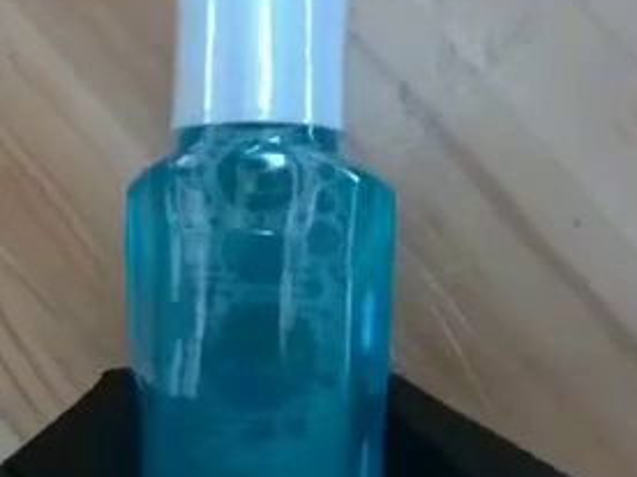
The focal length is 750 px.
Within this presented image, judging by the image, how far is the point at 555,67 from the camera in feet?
0.341

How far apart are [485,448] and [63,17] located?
0.247 ft

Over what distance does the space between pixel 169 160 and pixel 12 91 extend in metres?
0.028

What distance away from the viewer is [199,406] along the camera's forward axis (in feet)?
0.275

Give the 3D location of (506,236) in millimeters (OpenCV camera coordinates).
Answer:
(24, 0, 103)

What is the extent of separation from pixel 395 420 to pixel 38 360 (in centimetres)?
4.8

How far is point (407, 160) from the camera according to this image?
10.2 cm

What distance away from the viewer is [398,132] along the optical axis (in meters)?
0.102

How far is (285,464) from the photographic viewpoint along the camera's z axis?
0.275 ft

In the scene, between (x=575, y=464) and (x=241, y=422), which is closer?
(x=241, y=422)

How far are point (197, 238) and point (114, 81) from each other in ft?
0.094

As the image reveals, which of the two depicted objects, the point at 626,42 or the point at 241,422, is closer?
the point at 241,422

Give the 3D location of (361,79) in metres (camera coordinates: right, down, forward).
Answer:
(0.005, -0.021, 0.102)

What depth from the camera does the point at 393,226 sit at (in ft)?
0.308

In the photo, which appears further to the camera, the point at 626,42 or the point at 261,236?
the point at 626,42

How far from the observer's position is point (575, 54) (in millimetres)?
104

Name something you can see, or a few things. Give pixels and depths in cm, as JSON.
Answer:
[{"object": "white cap", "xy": [261, 40], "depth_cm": 8.7}, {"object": "small blue bottle", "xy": [257, 321], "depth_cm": 8.4}]

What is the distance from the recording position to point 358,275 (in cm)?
8.7
